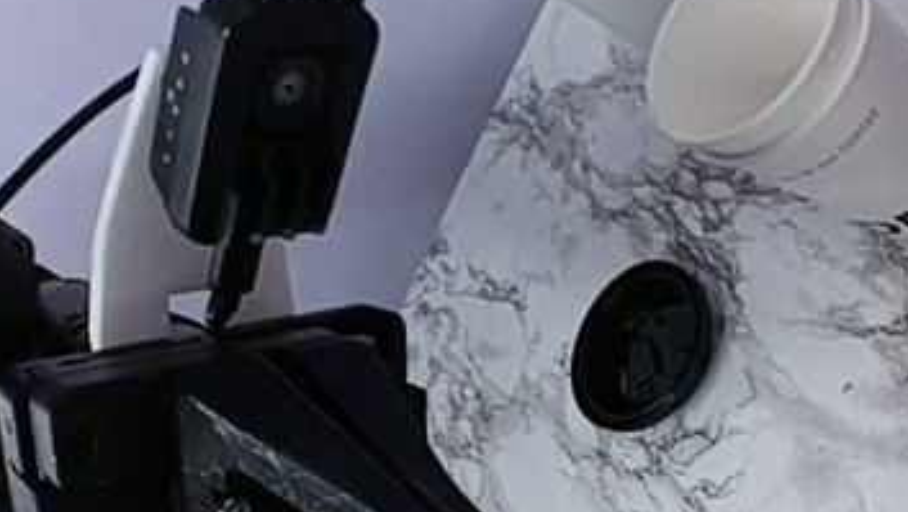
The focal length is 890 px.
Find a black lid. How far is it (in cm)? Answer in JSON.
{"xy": [639, 361], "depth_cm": 45.4}
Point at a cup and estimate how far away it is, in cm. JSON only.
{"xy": [783, 73], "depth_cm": 27.1}
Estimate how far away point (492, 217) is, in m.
0.666
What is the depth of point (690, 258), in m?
0.468
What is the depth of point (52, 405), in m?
0.136
